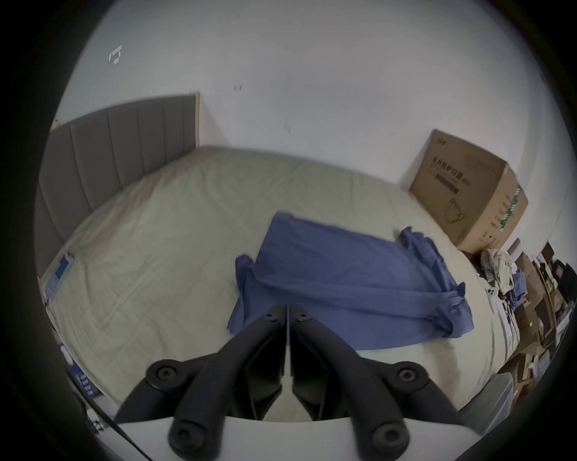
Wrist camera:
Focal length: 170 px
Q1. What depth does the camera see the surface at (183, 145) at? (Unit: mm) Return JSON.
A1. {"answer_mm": 789}

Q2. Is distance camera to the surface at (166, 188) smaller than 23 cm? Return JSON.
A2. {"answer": false}

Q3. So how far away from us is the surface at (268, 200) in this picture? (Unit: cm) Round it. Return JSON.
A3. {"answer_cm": 52}

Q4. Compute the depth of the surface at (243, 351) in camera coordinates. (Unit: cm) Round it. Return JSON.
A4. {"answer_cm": 6}

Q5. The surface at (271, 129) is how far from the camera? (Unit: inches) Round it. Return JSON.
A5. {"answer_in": 35}

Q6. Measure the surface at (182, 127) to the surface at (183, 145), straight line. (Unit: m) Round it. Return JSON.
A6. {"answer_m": 0.11}

